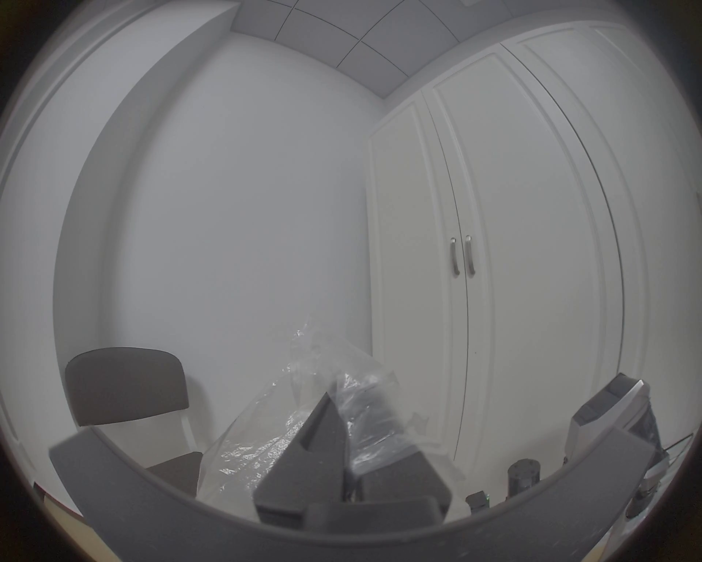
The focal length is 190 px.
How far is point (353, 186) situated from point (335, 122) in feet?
1.70

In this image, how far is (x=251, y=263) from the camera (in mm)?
712

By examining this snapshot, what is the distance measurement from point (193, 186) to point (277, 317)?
0.65 meters

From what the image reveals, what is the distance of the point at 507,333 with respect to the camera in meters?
0.38

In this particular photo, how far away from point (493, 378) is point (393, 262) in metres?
0.49

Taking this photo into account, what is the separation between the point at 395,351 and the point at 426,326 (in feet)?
0.54

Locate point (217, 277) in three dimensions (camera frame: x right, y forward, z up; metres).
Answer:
(-0.508, 0.628, 0.015)

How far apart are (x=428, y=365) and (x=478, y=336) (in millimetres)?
190

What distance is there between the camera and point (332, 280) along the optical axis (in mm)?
949

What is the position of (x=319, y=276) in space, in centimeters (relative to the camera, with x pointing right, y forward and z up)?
(-15.5, 90.2, 2.5)

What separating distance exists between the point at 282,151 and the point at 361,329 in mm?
1036

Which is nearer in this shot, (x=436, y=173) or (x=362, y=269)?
(x=436, y=173)

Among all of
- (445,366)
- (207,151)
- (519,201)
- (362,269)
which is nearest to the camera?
(519,201)

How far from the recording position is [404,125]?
25.65 inches

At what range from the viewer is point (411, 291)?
0.62m

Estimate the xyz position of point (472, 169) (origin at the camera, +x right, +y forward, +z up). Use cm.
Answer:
(36.4, 45.4, 33.5)

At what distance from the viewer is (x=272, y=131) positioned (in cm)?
79.1

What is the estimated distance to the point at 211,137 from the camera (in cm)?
60.1

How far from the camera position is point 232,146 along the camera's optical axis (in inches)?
26.24

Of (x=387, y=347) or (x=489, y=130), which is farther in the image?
(x=387, y=347)

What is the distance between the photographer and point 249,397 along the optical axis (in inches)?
25.02

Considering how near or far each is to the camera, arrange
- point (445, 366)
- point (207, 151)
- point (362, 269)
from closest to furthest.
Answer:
1. point (445, 366)
2. point (207, 151)
3. point (362, 269)

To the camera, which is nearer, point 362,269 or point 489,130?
point 489,130
